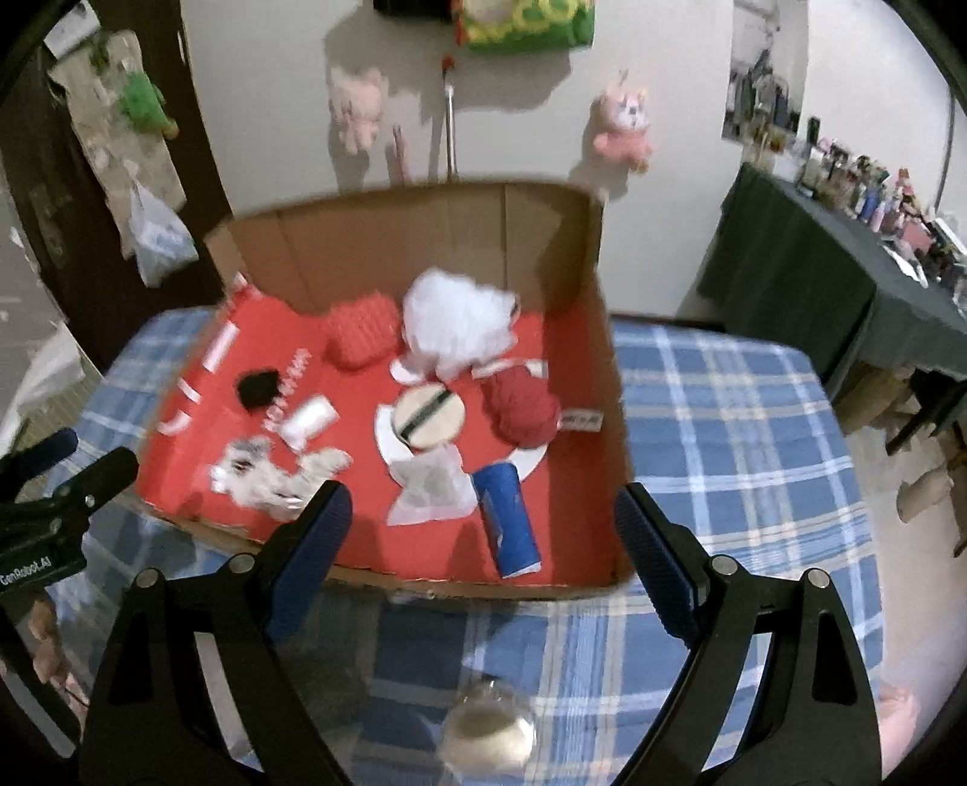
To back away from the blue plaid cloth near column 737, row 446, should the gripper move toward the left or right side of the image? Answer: Left
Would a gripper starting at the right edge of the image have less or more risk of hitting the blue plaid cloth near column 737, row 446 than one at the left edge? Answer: More
